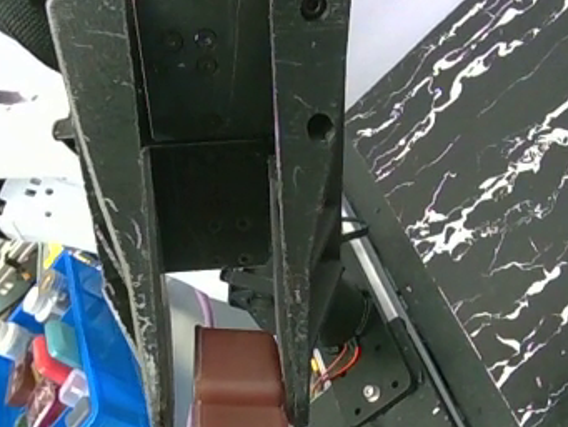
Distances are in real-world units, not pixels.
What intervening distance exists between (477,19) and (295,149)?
0.472 meters

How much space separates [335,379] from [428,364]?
0.080 metres

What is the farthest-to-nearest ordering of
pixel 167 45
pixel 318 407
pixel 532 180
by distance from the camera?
pixel 532 180
pixel 167 45
pixel 318 407

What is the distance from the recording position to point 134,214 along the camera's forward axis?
0.157m

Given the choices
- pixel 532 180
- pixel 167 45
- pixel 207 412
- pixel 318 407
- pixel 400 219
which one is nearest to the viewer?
pixel 318 407

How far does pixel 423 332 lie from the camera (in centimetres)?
49.7

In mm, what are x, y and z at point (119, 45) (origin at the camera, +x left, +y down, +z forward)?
(40, -41, 161)

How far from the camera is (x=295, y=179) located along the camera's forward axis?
0.540 ft

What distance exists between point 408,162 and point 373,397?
0.203 metres

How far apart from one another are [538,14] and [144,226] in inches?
18.81

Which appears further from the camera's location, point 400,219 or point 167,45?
point 400,219

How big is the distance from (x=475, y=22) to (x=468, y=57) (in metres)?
0.035

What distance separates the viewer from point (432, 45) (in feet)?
1.988

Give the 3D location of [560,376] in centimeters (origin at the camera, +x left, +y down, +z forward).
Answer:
(-17.8, 10.5, 41.9)

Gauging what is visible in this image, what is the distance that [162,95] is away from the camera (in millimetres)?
172

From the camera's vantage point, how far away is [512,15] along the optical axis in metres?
0.556

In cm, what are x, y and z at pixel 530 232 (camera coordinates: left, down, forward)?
(-17.5, 1.4, 47.2)

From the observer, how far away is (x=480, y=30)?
574 millimetres

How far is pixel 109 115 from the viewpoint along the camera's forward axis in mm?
158

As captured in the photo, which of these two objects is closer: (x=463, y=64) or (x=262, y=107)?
(x=262, y=107)

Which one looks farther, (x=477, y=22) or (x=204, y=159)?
(x=477, y=22)

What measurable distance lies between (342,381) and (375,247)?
11.8 cm

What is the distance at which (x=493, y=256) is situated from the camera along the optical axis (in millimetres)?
484
